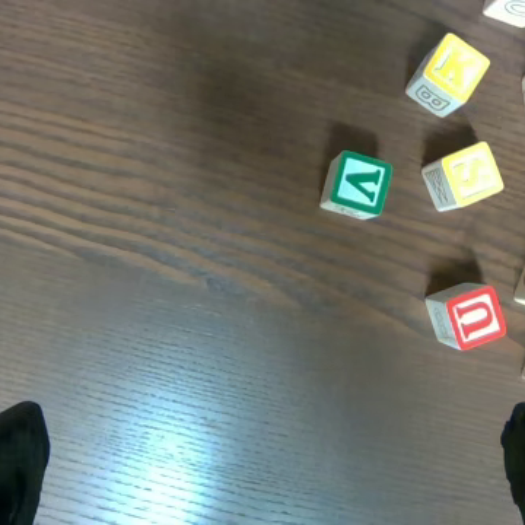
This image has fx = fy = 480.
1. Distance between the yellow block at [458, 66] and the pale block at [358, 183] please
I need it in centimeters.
8.9 centimeters
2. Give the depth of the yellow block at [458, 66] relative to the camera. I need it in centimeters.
26.6 centimeters
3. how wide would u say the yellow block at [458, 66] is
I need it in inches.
1.2 inches
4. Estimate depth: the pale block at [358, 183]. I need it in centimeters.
26.3 centimeters
